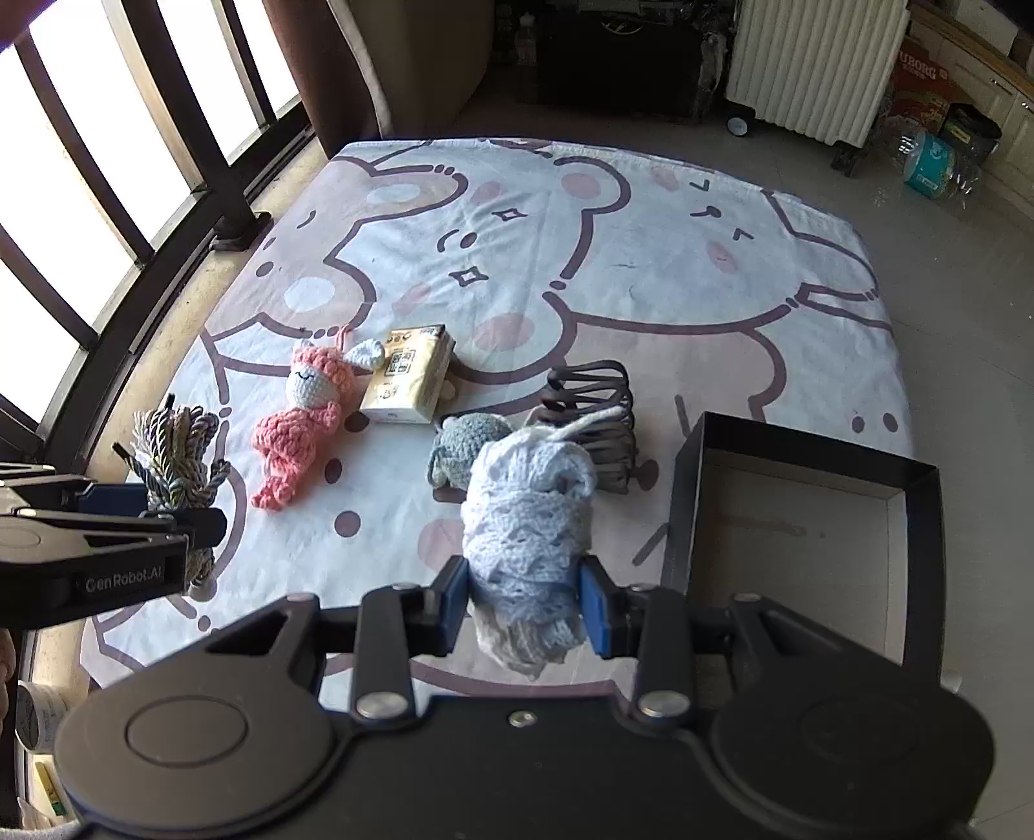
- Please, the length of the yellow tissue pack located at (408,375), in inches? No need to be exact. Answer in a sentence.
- The true length of the yellow tissue pack located at (408,375), not its pixel size, is 3 inches.
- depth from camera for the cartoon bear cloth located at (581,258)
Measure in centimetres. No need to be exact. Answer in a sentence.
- The estimated depth of the cartoon bear cloth located at (581,258) from the camera is 43 centimetres.
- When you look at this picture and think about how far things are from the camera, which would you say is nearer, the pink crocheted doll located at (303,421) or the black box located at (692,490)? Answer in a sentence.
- Of the two, the pink crocheted doll located at (303,421) and the black box located at (692,490), the one nearest the camera is the black box.
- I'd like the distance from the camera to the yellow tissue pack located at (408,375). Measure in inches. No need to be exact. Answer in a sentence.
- The yellow tissue pack located at (408,375) appears at a camera distance of 13 inches.
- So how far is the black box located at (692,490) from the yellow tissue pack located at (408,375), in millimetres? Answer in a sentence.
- The black box located at (692,490) and the yellow tissue pack located at (408,375) are 211 millimetres apart.
